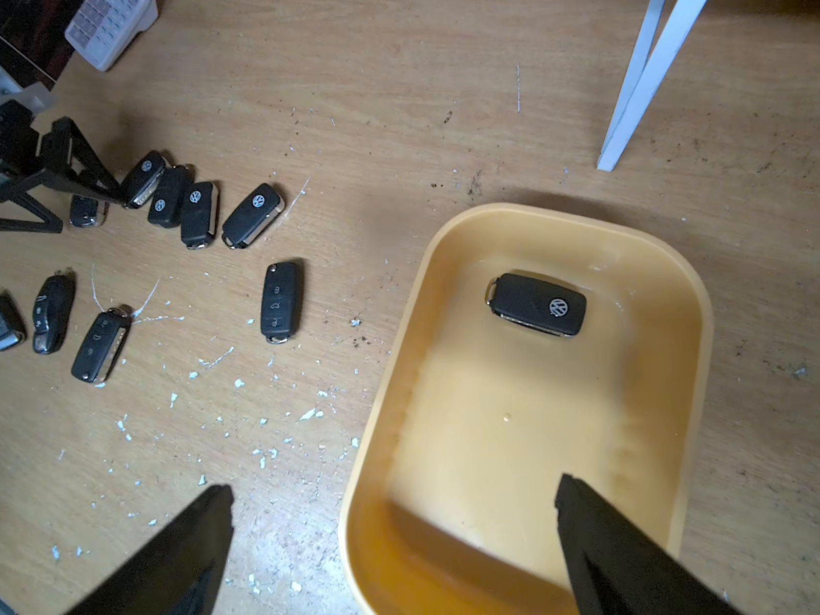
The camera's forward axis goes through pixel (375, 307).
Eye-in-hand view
Input: Using camera axes x right, y down, z forward, what displacement in m would take the gripper's fingertips to the black car key?
Output: (0.111, -0.051, 0.158)
